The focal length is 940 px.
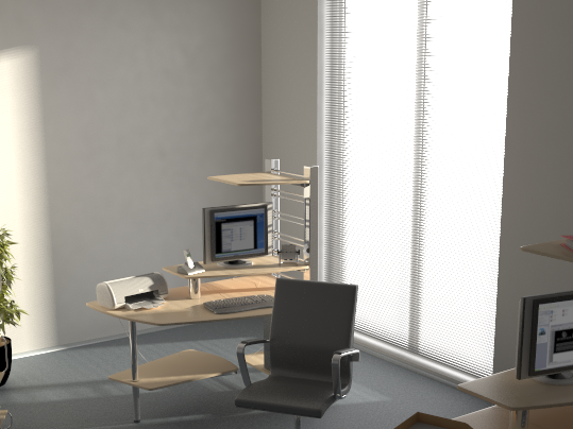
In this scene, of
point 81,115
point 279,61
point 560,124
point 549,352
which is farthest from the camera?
point 279,61

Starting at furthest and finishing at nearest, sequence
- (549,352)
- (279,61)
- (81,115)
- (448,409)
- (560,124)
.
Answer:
(279,61) → (81,115) → (448,409) → (560,124) → (549,352)

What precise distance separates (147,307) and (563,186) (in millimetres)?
2667

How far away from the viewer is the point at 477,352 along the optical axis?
6.46 metres

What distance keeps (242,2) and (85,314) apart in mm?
2881

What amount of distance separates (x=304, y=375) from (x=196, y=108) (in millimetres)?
3216

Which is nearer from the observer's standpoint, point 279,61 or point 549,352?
point 549,352

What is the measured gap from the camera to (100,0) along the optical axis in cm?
729

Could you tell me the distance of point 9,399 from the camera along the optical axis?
6404 millimetres

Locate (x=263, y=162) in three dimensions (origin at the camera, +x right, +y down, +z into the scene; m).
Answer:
(-0.20, -0.45, 8.33)

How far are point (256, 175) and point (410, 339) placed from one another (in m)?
1.73

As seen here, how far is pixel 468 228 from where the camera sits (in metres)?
6.46

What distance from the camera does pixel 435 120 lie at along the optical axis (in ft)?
21.6

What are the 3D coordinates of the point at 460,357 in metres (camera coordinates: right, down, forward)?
(1.24, 1.01, 6.60)

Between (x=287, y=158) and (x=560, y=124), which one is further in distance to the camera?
(x=287, y=158)

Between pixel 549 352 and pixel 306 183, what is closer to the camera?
pixel 549 352

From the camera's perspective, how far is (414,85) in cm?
691

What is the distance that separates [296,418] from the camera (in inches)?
204

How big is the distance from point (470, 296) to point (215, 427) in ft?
6.47

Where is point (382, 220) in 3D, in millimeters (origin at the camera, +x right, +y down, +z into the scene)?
(748, 47, 7357)

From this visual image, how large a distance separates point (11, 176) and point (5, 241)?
2.10 ft

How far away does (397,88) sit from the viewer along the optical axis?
22.6 ft

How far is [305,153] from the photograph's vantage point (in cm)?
779
